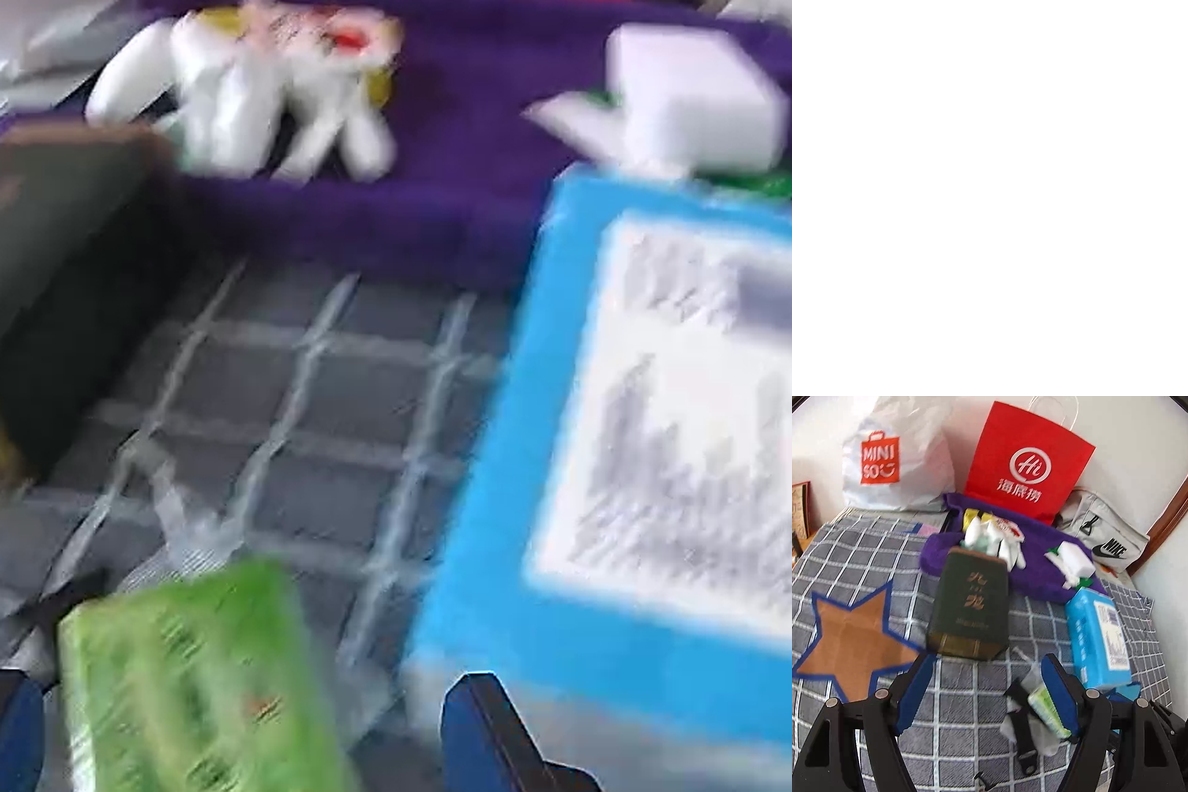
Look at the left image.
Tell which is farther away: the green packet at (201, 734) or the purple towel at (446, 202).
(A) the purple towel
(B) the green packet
(A) the purple towel

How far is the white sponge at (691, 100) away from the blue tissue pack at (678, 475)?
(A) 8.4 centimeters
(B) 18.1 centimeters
(B) 18.1 centimeters

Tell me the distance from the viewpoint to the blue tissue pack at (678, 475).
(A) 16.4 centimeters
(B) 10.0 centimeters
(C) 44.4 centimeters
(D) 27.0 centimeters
(A) 16.4 centimeters

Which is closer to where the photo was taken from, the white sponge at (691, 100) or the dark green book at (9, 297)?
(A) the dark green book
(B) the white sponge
(A) the dark green book

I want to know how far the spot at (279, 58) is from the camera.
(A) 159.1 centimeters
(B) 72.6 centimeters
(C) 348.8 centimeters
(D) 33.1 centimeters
(D) 33.1 centimeters

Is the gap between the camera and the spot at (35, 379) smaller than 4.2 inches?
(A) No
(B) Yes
(A) No

